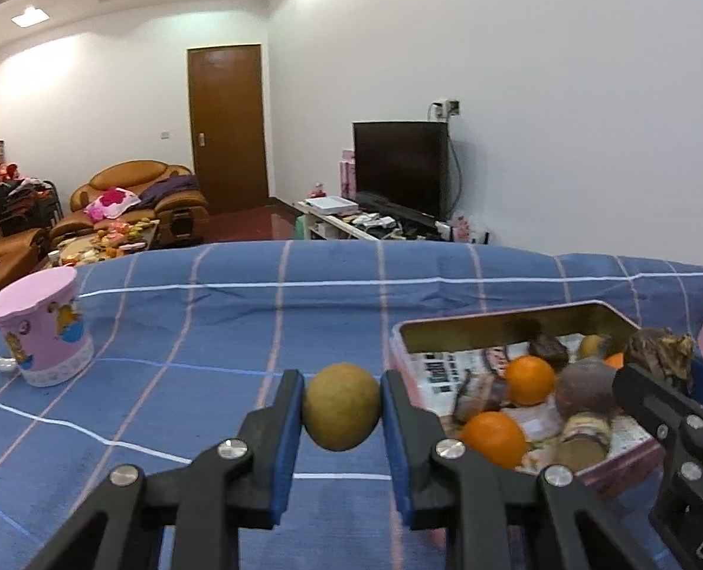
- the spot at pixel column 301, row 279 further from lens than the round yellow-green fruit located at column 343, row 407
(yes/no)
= Yes.
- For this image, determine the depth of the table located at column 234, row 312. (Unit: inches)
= 12.3
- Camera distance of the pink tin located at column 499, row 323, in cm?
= 25.9
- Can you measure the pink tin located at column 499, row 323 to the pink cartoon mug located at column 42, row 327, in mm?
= 370
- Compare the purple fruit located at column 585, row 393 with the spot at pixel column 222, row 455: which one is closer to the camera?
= spot at pixel column 222, row 455
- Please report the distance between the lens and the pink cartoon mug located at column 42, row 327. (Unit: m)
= 0.215
